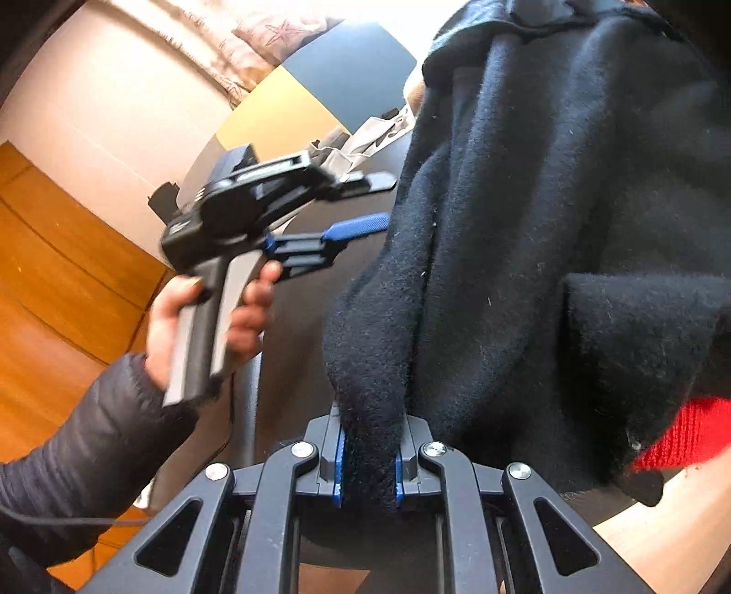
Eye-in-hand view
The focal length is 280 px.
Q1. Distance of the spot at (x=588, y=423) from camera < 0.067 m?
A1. no

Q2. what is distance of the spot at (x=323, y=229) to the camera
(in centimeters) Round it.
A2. I'd say 35 cm.

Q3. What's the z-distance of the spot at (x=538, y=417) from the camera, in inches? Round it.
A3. It's about 4 in away.

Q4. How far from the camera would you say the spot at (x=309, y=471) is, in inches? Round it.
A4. Somewhere near 3 in.

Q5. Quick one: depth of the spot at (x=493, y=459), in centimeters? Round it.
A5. 11 cm or so.

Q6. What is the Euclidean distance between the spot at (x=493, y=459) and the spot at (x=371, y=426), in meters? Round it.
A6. roughly 0.07 m

